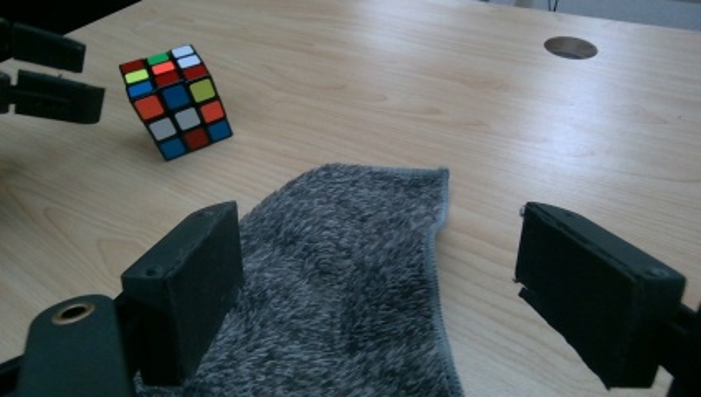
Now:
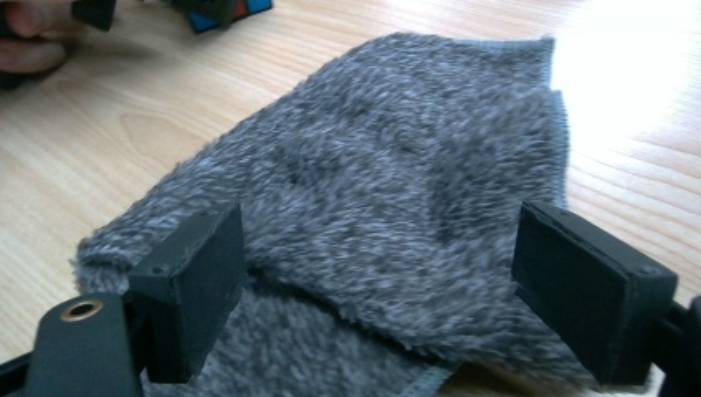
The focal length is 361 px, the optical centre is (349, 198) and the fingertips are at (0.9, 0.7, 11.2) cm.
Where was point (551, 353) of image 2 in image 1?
out of view
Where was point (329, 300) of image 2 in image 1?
out of view
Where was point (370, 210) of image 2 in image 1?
[288, 335]
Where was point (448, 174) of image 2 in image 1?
[356, 295]
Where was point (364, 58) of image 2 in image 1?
[297, 192]
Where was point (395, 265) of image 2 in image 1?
[303, 382]
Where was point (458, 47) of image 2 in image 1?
[376, 174]
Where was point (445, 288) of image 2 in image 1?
[344, 396]
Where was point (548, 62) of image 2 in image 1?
[445, 185]
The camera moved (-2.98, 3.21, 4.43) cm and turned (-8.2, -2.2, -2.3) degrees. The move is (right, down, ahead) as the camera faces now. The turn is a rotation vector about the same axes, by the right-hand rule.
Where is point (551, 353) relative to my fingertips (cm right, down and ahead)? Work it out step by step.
In image 1: out of view, so can't triangulate
Estimated depth ≈ 8.5 cm
Right of the camera = (x - centre x) × depth / focal length = (551 - 349) × 8.5 / 361 = 4.8 cm
Down from the camera = (y - centre y) × depth / focal length = (353 - 198) × 8.5 / 361 = 3.6 cm
Offset = (right, down, depth) - fingertips = (4.8, 3.6, 8.5) - (0.9, 0.7, 11.2) = (3.9, 2.9, -2.7) cm
If I closed now, would that point be between the fingertips? no
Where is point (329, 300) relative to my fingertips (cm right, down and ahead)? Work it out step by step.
In image 1: out of view, so can't triangulate
Estimated depth ≈ 10.5 cm
Right of the camera = (x - centre x) × depth / focal length = (329 - 349) × 10.5 / 361 = -0.6 cm
Down from the camera = (y - centre y) × depth / focal length = (300 - 198) × 10.5 / 361 = 3.0 cm
Offset = (right, down, depth) - fingertips = (-0.6, 3.0, 10.5) - (0.9, 0.7, 11.2) = (-1.5, 2.3, -0.7) cm
If I closed now, would that point be between the fingertips? no
